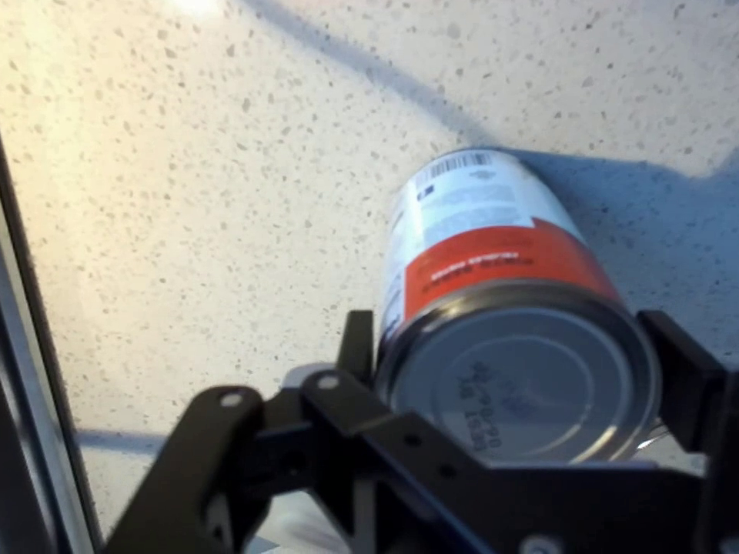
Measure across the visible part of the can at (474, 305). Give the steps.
True size ≈ 6.4 cm
Endpoints: (385, 297), (635, 321)
Apparent size = √((635 − 385)² + (321 − 297)²) = 251 px
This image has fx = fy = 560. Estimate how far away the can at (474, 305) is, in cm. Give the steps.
Depth = focal length × true size ÷ apparent size = 560 × 6.4 ÷ 251 = 14.3 cm
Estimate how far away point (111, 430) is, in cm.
30.6
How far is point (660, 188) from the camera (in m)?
0.23
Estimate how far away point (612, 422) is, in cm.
14.5
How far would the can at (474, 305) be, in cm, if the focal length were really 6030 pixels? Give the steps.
Depth = focal length × true size ÷ apparent size = 6030 × 6.4 ÷ 251 = 153.8 cm
